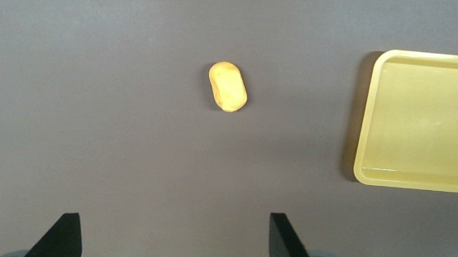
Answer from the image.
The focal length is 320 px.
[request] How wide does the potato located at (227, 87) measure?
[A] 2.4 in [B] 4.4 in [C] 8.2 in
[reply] A
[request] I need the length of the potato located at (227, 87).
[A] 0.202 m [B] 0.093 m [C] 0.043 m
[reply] B
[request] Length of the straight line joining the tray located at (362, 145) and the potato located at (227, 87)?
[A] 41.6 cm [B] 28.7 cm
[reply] B
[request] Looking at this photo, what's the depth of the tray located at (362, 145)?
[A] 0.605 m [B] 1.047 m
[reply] A
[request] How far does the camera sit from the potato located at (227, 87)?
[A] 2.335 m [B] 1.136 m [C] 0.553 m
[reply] C
